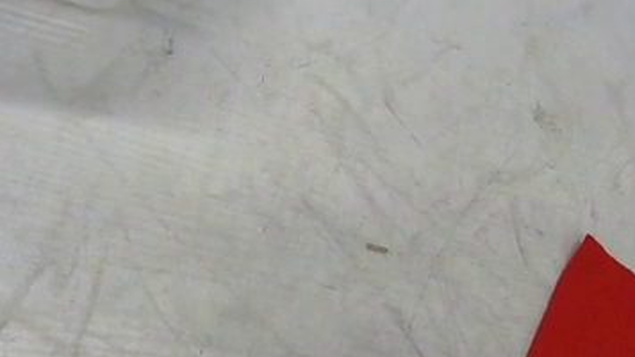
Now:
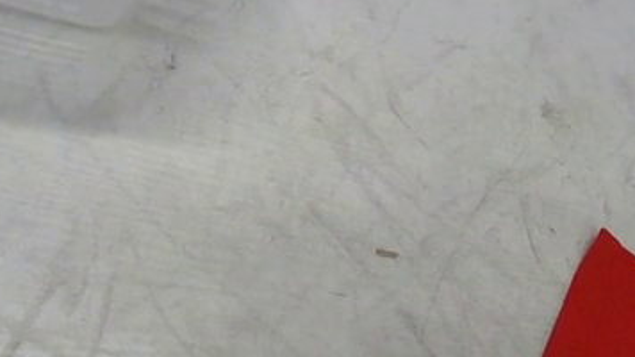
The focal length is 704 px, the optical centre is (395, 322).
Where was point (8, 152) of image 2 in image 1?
[0, 129]
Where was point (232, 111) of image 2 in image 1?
[229, 99]
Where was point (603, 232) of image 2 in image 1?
[588, 238]
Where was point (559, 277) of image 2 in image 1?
[545, 279]
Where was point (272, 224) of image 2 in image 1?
[264, 213]
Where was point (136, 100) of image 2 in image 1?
[132, 84]
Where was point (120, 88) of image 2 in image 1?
[116, 70]
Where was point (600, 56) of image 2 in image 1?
[592, 63]
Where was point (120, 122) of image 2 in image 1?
[115, 104]
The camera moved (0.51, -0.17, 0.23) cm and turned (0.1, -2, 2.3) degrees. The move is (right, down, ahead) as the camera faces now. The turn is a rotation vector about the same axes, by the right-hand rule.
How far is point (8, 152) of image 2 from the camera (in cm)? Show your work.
Same point in image 1: (0, 129)
Lens distortion: small
Corrected for the turn = (0, 129) rotated by (-0.1, 2, -2.3) degrees = (25, 149)
Disparity in x = 25 - 8 = 17 px
Pixels from centre = 25 - 395 = -370 px
Depth = (focal length · move right - pixels from centre · move ahead) / disparity = (704 · 0.51 - (-370) · 0.23) / 17 = (359.04 - (-85.1)) / 17 = 444.14 / 17 = 26.1 cm
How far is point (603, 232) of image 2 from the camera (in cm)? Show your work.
Same point in image 1: (588, 238)
Lens distortion: small
Corrected for the turn = (588, 238) rotated by (-0.1, 2, -2.3) degrees = (611, 230)
Disparity in x = 611 - 603 = 8 px, too small to triangulate
Estimated depth ≈ 36.2 cm
